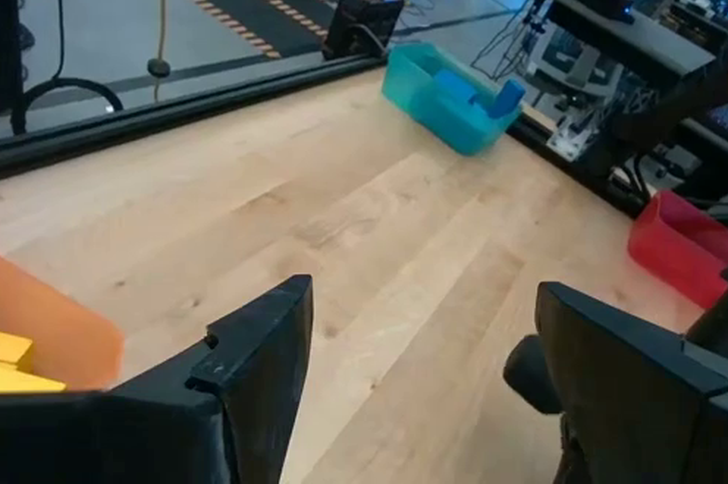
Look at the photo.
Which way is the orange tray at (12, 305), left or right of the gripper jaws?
left
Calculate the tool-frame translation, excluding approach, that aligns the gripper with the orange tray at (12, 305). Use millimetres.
left 214 millimetres / down 73 millimetres
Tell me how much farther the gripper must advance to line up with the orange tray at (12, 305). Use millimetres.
about 128 millimetres
